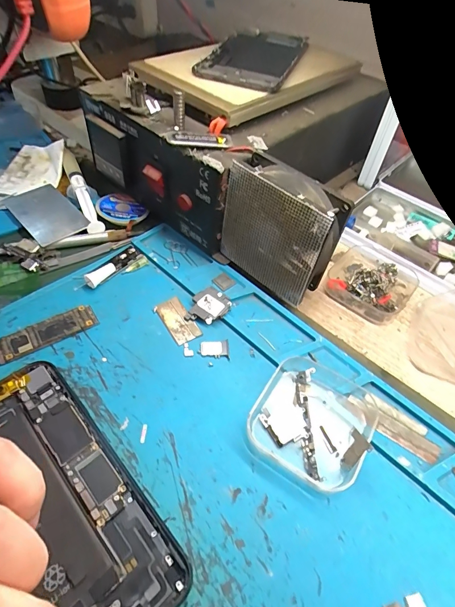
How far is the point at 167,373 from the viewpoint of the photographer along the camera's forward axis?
0.227 metres

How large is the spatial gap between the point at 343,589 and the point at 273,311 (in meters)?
0.162

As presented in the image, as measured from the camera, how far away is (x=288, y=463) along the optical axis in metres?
0.197

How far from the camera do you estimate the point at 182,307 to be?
0.849 feet

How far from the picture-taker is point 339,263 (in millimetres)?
306

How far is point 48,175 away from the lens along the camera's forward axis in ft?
1.101

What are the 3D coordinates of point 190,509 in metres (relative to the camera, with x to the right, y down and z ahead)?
(-0.019, 0.104, 0.180)

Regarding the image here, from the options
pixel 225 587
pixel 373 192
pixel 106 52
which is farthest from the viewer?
pixel 106 52

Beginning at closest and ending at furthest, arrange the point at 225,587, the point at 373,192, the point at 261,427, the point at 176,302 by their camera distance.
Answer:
the point at 225,587, the point at 261,427, the point at 176,302, the point at 373,192

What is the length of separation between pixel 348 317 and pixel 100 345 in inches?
7.18

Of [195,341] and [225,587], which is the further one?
[195,341]

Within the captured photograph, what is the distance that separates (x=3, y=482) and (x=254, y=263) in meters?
0.198

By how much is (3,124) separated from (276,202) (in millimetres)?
375

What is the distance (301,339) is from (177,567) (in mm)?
150

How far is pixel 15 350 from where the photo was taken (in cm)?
22.4

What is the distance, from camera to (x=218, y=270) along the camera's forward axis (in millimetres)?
282

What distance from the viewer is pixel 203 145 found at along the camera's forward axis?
23.9 cm

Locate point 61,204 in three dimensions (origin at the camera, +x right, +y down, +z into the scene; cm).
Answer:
(-15.0, -9.0, 32.2)

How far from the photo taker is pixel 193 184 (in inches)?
10.00

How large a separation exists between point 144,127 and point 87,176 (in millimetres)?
120

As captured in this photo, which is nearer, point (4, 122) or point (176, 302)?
point (176, 302)

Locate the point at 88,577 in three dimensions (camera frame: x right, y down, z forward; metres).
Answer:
(-0.061, 0.119, 0.155)

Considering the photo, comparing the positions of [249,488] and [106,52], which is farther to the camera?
[106,52]
